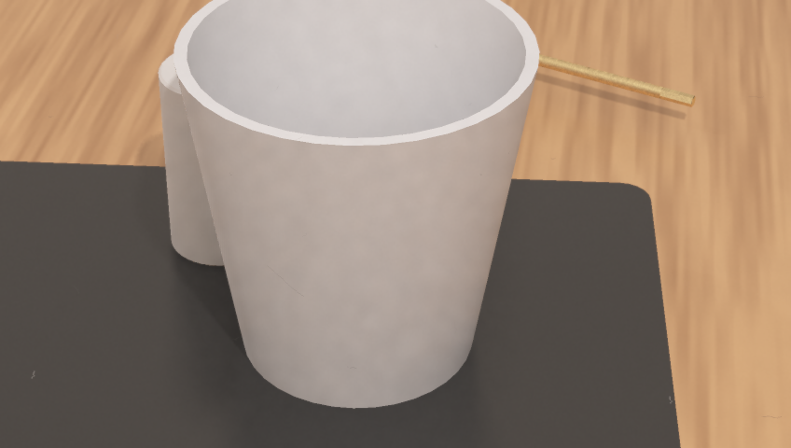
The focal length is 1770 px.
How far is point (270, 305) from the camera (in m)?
0.411
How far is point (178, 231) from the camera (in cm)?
47.1
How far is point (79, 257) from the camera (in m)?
0.475
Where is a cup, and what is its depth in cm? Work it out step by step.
Pixel: (356, 217)
Edge pixels: (209, 203), (505, 203)
Size in pixels = 505 - 209 = 296 px
Physical size ≈ 6.8 cm
Distance = focal length * physical size / size in pixels = 1770 * 6.8 / 296 = 40.7 cm
